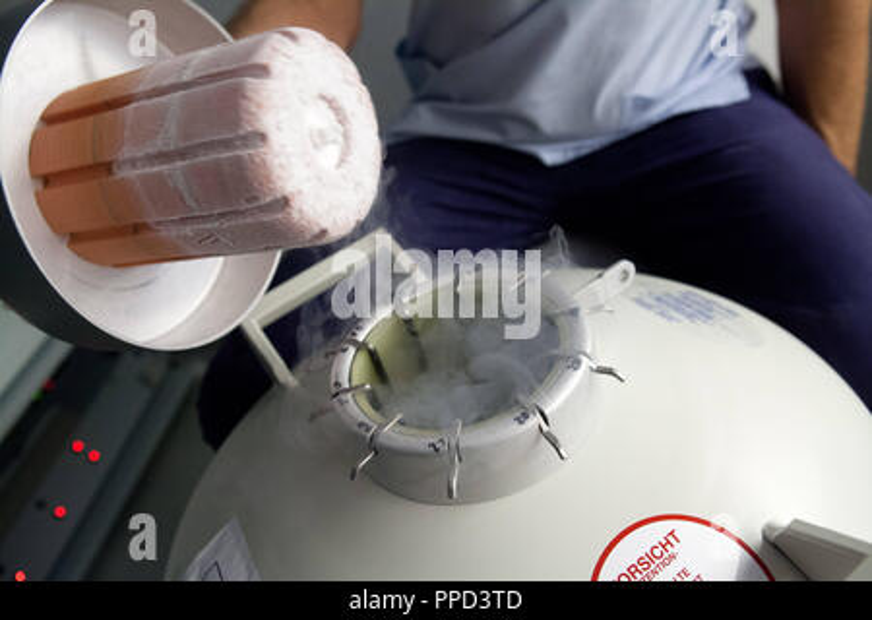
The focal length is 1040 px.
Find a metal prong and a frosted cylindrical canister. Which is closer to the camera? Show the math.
Metal prong: pixel (590, 363), depth ≈ 73.8 cm
Frosted cylindrical canister: pixel (212, 155), depth ≈ 62.2 cm
Comparison: 62.2 < 73.8
Answer: frosted cylindrical canister
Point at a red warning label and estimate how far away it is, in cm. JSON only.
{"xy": [679, 553], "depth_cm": 72.1}
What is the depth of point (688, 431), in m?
0.765
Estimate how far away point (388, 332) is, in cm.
82.5
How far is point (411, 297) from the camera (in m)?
0.839
